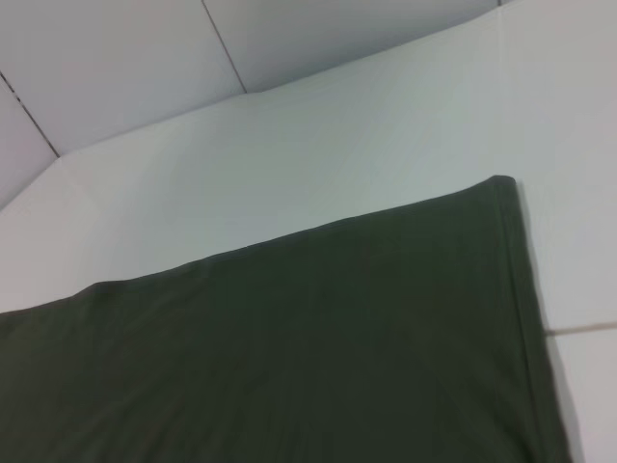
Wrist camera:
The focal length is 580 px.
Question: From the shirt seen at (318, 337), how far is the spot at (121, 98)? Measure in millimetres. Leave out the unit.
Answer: 740

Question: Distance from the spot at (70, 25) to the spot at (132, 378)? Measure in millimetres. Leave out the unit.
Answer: 686

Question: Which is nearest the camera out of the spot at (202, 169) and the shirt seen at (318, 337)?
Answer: shirt seen at (318, 337)

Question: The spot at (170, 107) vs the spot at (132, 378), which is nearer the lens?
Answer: spot at (132, 378)

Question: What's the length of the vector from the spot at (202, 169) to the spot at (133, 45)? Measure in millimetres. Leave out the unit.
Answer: 302

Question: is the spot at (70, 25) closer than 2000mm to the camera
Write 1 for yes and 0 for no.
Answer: 1

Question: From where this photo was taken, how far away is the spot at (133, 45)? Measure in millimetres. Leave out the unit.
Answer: 911

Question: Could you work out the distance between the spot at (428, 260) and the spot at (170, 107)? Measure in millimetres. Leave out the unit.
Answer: 694

